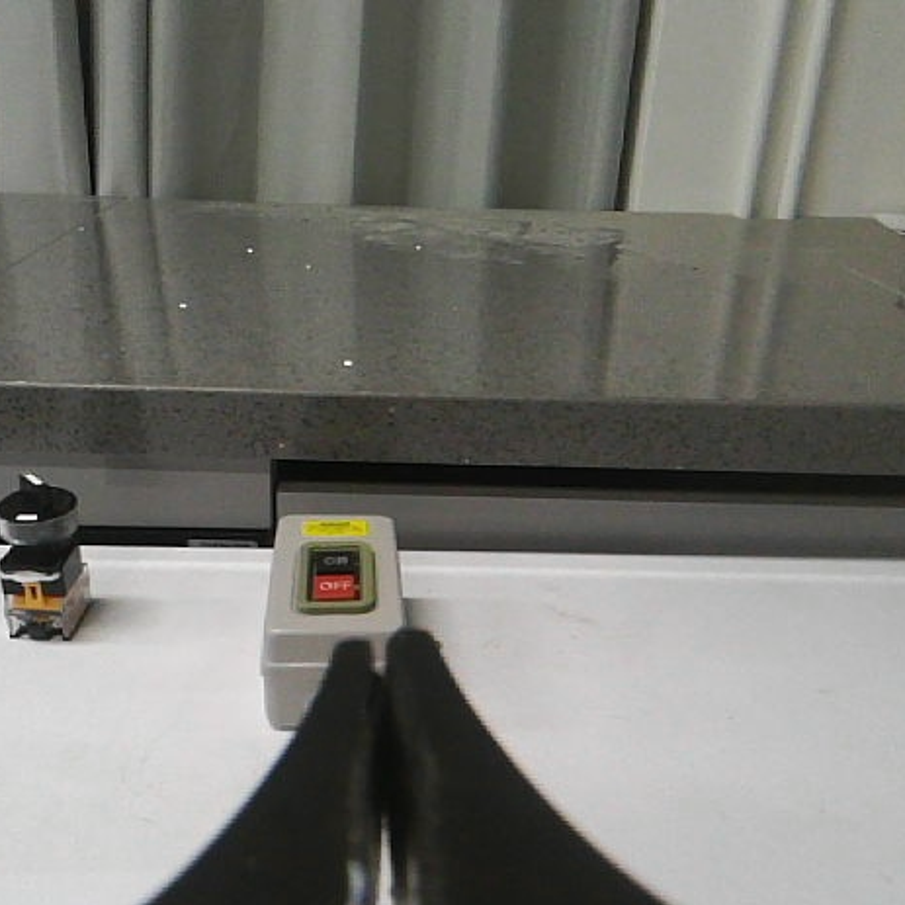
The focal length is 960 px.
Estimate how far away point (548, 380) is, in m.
0.526
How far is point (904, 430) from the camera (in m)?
0.502
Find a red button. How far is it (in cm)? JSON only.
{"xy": [335, 587], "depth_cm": 40.6}
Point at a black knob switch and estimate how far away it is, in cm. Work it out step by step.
Location: (42, 560)
Endpoints: (35, 476), (49, 638)
Apparent size = √((49 - 35)² + (638 - 476)²) = 163 px
Physical size ≈ 7.7 cm
Distance from the camera = focal length × physical size / apparent size = 960 × 7.7 / 163 = 45.3 cm
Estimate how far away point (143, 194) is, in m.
1.079
